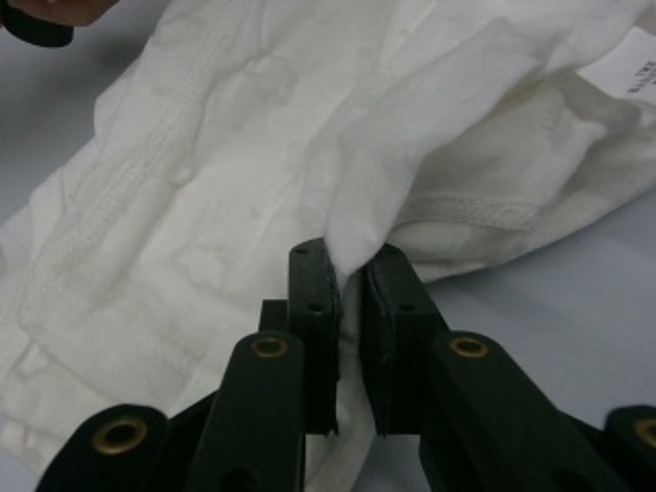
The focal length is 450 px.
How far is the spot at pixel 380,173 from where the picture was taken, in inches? 3.3 in.
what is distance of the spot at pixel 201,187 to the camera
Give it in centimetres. 10.6 cm.
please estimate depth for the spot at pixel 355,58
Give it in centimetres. 11.9 cm.
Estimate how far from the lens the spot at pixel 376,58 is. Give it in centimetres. 12.1 cm.
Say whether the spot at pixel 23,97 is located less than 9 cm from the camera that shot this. No.
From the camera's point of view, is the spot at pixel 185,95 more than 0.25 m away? No.
